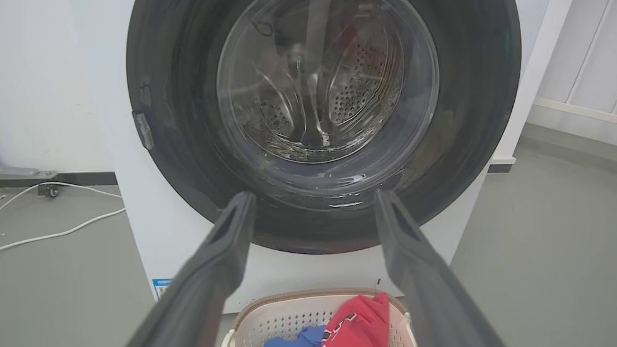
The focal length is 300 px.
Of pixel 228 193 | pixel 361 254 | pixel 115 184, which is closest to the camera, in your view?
pixel 228 193

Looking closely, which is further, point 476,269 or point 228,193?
point 476,269

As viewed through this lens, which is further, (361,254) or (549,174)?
(549,174)

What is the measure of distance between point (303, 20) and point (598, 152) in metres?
1.851

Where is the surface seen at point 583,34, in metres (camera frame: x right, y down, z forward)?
(1.400, -0.715, 1.407)

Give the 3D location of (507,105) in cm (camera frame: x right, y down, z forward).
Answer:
(26.7, -9.1, 38.7)

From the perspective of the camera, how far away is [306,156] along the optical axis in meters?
0.510

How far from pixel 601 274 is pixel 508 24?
872mm

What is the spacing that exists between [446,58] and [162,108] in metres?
0.364

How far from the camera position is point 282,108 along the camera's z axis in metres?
0.465

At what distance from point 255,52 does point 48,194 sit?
40.42 inches

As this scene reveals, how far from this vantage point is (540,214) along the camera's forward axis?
40.04 inches

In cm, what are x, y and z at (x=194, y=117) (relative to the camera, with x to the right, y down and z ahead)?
(-15.0, -7.3, 40.8)

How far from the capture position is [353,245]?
0.497m

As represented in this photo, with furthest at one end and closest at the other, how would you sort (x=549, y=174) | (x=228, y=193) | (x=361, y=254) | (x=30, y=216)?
(x=549, y=174)
(x=30, y=216)
(x=361, y=254)
(x=228, y=193)

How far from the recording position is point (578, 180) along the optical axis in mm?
1235

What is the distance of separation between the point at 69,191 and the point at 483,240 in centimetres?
137.5

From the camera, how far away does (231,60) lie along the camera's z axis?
403 millimetres

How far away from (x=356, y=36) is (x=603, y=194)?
139.8 cm

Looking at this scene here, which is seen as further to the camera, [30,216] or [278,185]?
[30,216]

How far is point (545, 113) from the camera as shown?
5.300ft

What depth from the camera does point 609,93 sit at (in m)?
1.458

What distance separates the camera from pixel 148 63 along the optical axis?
0.353 m
